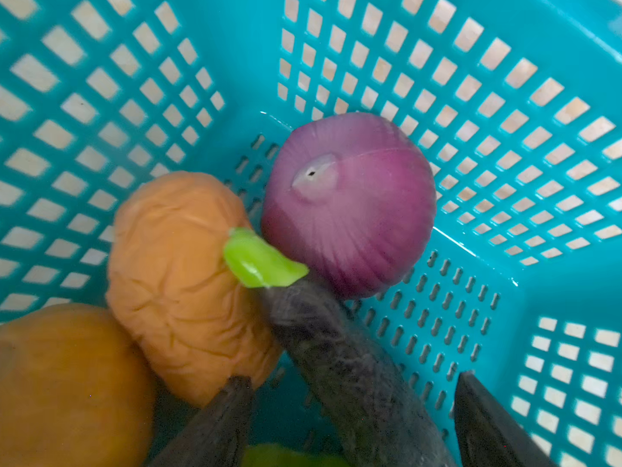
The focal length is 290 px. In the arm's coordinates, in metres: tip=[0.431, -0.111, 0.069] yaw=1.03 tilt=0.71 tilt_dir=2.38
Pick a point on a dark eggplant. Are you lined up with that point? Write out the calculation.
Dark eggplant: pixel (335, 336)
Going straight down, the gripper lands at: (347, 394)
Offset right in the picture ≈ -0.005 m
Offset up in the picture ≈ 0.019 m
Picture right, in the arm's axes = (cos(yaw), sin(yaw)) = (cos(1.03), sin(1.03)) = (0.515, 0.857)
Picture up, in the arm's axes = (-sin(yaw), cos(yaw)) = (-0.857, 0.515)
Move = offset right × picture right + offset up × picture up = -0.005 × (0.515, 0.857) + 0.019 × (-0.857, 0.515) = (-0.019, 0.006) m
Target = tip + move = (0.431, -0.111) + (-0.019, 0.006) = (0.412, -0.105) m
Length of the move = √((-0.019)² + 0.006²) = 0.01992 m
Lined up (within 0.02 m)? 0.01992 < 0.02, so yes
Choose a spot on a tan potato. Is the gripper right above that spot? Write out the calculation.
Tan potato: pixel (35, 398)
Going straight down, the gripper lands at: (347, 394)
Offset right in the picture ≈ -0.084 m
Offset up in the picture ≈ 0.006 m
Picture right, in the arm's axes = (cos(yaw), sin(yaw)) = (cos(1.03), sin(1.03)) = (0.515, 0.857)
Picture up, in the arm's axes = (-sin(yaw), cos(yaw)) = (-0.857, 0.515)
Move = offset right × picture right + offset up × picture up = -0.084 × (0.515, 0.857) + 0.006 × (-0.857, 0.515) = (-0.048, -0.069) m
Target = tip + move = (0.431, -0.111) + (-0.048, -0.069) = (0.383, -0.180) m
Length of the move = √((-0.048)² + (-0.069)²) = 0.084 m
Lined up (within 0.02 m)? 0.084 ≥ 0.02, so no
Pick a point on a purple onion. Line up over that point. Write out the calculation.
Purple onion: pixel (348, 207)
Going straight down, the gripper lands at: (347, 394)
Offset right in the picture ≈ -0.001 m
Offset up in the picture ≈ 0.056 m
Picture right, in the arm's axes = (cos(yaw), sin(yaw)) = (cos(1.03), sin(1.03)) = (0.515, 0.857)
Picture up, in the arm's axes = (-sin(yaw), cos(yaw)) = (-0.857, 0.515)
Move = offset right × picture right + offset up × picture up = -0.001 × (0.515, 0.857) + 0.056 × (-0.857, 0.515) = (-0.049, 0.028) m
Target = tip + move = (0.431, -0.111) + (-0.049, 0.028) = (0.382, -0.083) m
Length of the move = √((-0.049)² + 0.028²) = 0.056 m
Lined up before moving (within 0.02 m)? 0.056 ≥ 0.02, so no
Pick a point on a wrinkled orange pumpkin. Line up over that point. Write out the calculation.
Wrinkled orange pumpkin: pixel (183, 286)
Going straight down, the gripper lands at: (347, 394)
Offset right in the picture ≈ -0.051 m
Offset up in the picture ≈ 0.032 m
Picture right, in the arm's axes = (cos(yaw), sin(yaw)) = (cos(1.03), sin(1.03)) = (0.515, 0.857)
Picture up, in the arm's axes = (-sin(yaw), cos(yaw)) = (-0.857, 0.515)
Move = offset right × picture right + offset up × picture up = -0.051 × (0.515, 0.857) + 0.032 × (-0.857, 0.515) = (-0.054, -0.027) m
Target = tip + move = (0.431, -0.111) + (-0.054, -0.027) = (0.377, -0.138) m
Length of the move = √((-0.054)² + (-0.027)²) = 0.060 m
Lined up before moving (within 0.02 m)? 0.060 ≥ 0.02, so no
